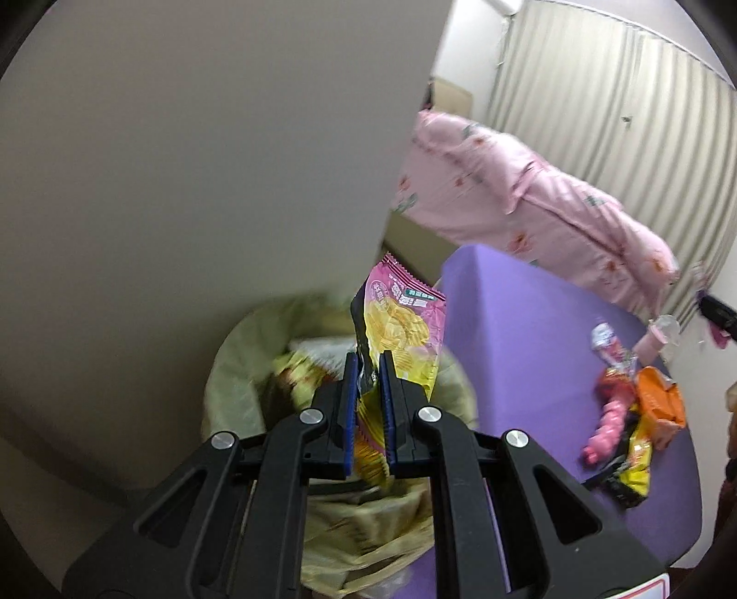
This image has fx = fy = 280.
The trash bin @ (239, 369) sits 20.3cm from the camera.
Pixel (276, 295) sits 26.2cm from the camera.
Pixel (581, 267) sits 64.0cm from the camera.
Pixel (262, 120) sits 15.4cm from the camera.
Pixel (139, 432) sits 25.8cm from the camera.
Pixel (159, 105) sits 10.6cm from the camera.
